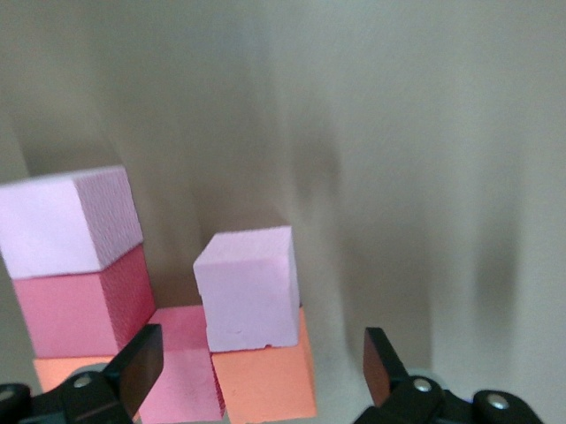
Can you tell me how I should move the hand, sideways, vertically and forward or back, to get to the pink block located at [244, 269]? 0.014m to the left, 0.026m up, 0.044m forward
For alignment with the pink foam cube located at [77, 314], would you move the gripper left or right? left
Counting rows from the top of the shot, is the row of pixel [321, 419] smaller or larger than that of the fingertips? larger
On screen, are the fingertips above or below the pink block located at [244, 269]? below
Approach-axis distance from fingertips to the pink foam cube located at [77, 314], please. 0.054m
